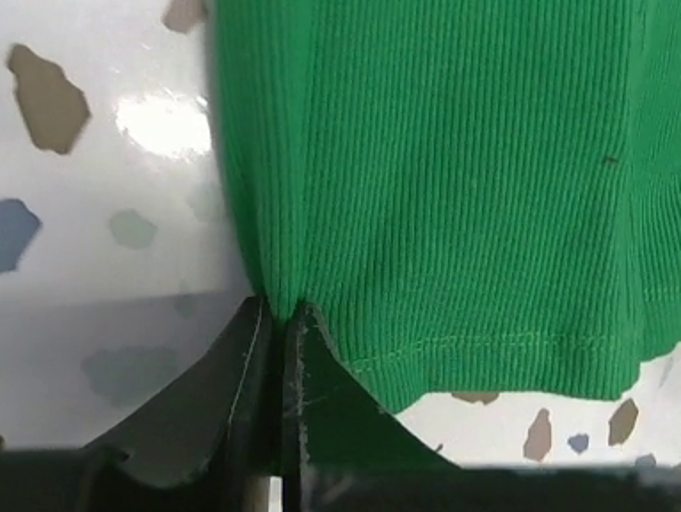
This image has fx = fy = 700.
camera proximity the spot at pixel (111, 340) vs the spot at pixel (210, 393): the spot at pixel (210, 393)
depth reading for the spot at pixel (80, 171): 12.2 cm
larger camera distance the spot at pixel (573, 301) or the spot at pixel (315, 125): the spot at pixel (573, 301)
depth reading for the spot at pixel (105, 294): 13.4 cm
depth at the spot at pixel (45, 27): 10.9 cm
